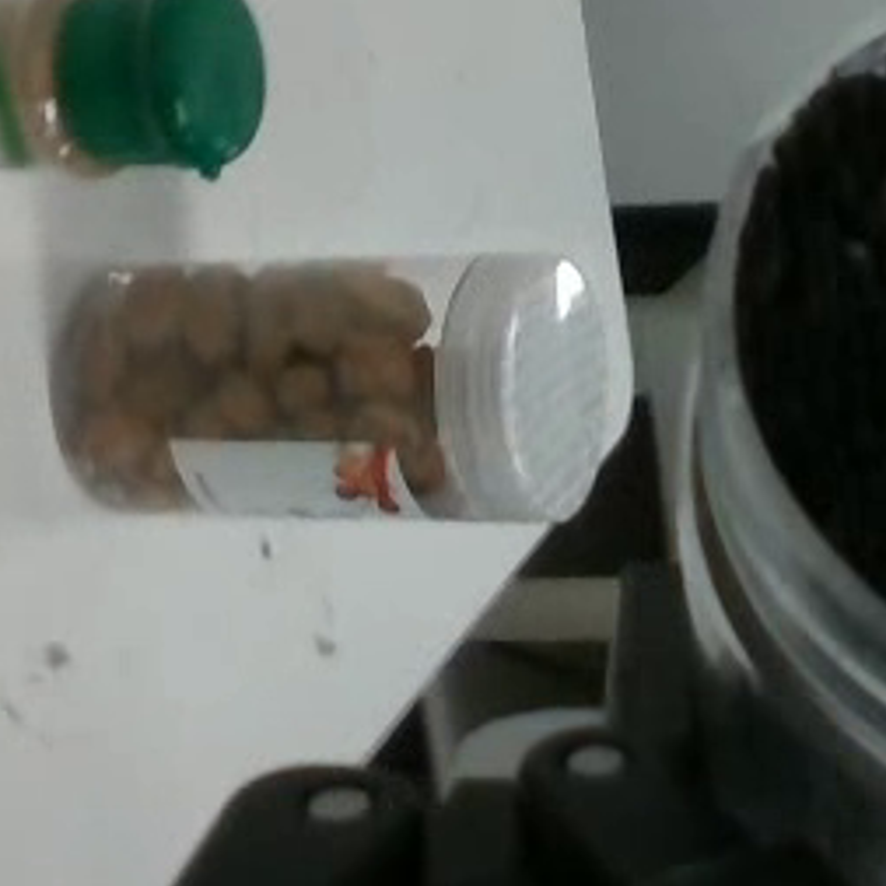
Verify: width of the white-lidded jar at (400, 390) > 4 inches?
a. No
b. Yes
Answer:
a. No
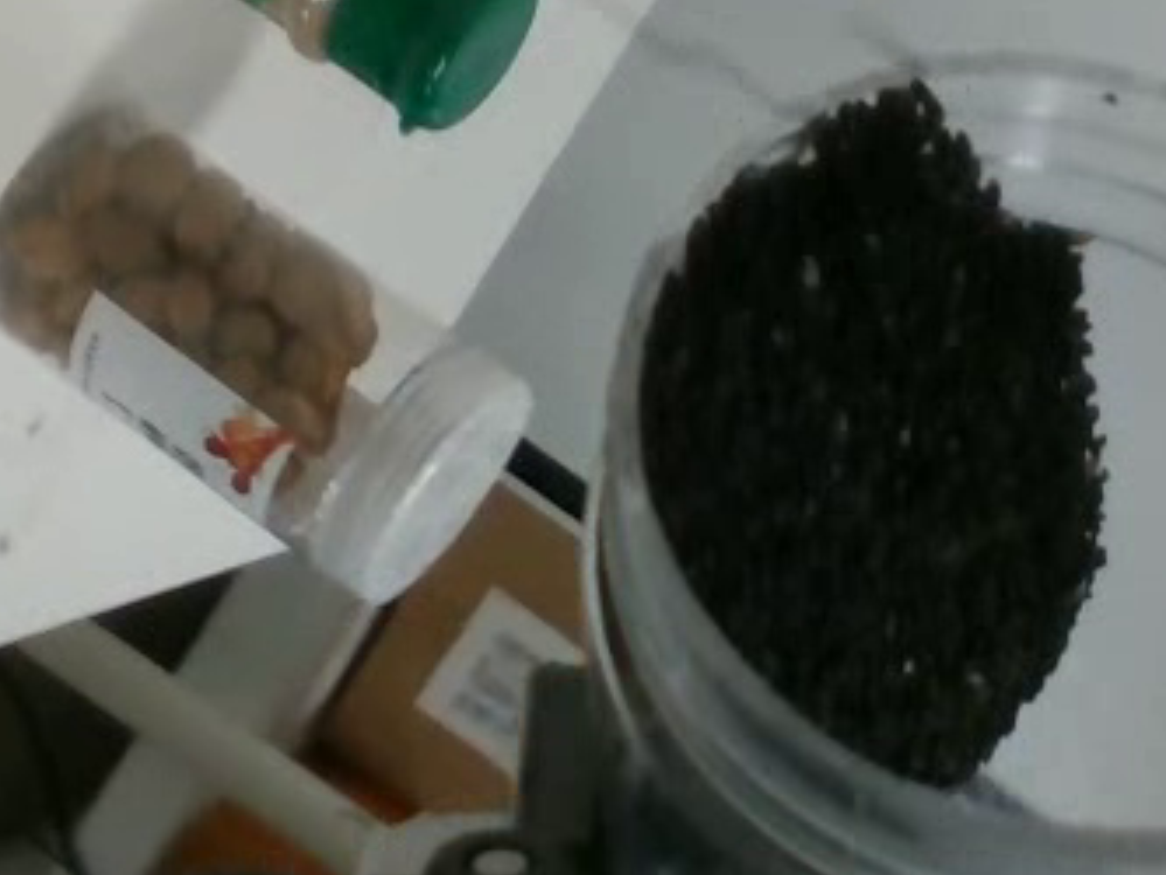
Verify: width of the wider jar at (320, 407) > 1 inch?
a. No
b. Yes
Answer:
b. Yes
